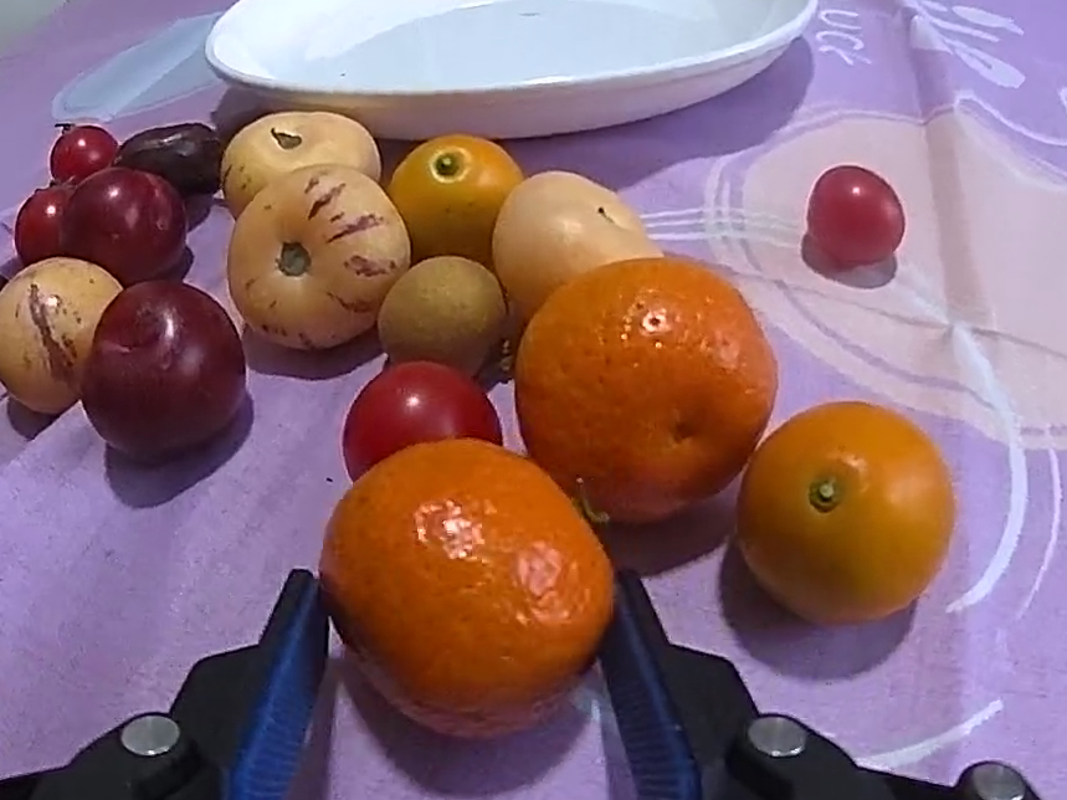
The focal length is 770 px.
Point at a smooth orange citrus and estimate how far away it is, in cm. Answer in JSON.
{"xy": [845, 512], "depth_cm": 10.1}
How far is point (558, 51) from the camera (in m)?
0.286
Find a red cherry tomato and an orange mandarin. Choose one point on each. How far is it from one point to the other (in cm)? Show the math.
Red cherry tomato: at (421, 414), depth: about 13.4 cm
Orange mandarin: at (468, 585), depth: about 9.8 cm
Gap in the image plane: about 2.3 cm
Depth gap = 13.4 - 9.8 = 3.6 cm
Distance = sqrt(gap in the image plane^2 + depth gap^2) = sqrt(2.3^2 + 3.6^2) = 4.3 cm
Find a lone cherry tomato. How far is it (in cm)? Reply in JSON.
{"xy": [855, 215], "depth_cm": 17.3}
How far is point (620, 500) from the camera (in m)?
0.129
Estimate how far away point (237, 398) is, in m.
0.165
